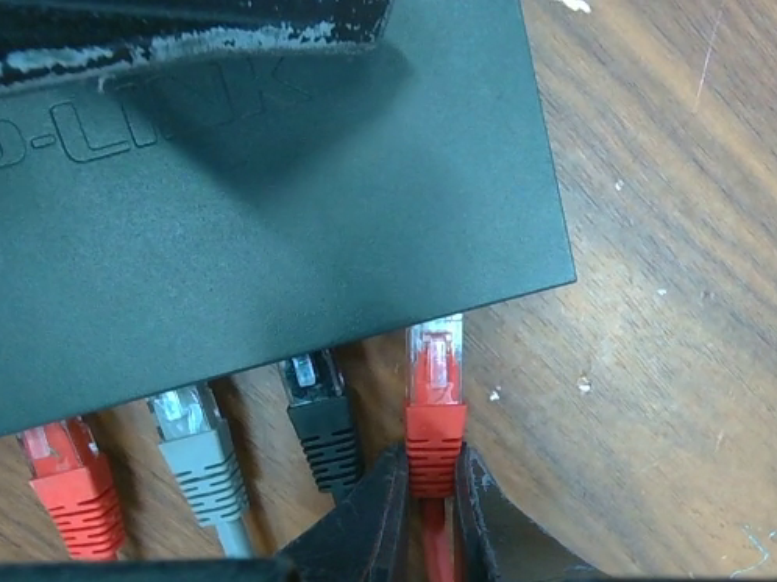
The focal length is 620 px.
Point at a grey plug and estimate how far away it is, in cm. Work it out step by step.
Position in the image: (194, 443)
Opposite edges: (177, 481), (237, 464)
Size in pixels = sqrt((237 - 177)**2 + (481 - 464)**2) = 62 px
Real size ~ 1.3 cm
Depth = focal length * real size / size in pixels = 620 * 1.3 / 62 = 13.0 cm
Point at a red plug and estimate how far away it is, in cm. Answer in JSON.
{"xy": [434, 414], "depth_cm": 13.2}
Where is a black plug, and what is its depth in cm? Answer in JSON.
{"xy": [317, 414], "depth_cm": 13.6}
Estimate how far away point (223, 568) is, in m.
0.034
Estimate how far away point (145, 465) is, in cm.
14.9
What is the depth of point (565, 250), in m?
0.116
